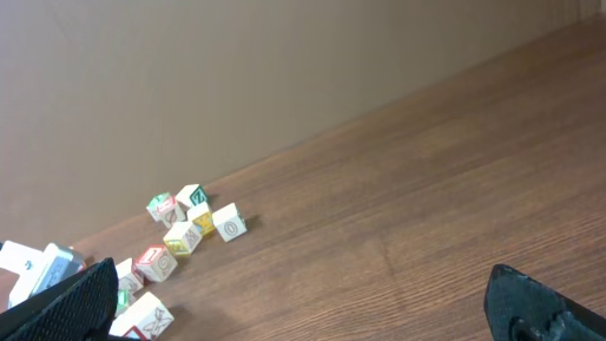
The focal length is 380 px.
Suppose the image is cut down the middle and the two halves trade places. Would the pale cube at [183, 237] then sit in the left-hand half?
no
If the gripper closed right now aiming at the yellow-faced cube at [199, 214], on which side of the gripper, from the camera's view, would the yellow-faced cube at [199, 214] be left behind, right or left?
left
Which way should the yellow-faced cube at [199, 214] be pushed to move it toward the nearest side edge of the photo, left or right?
left
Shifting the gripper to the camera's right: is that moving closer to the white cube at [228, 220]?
no
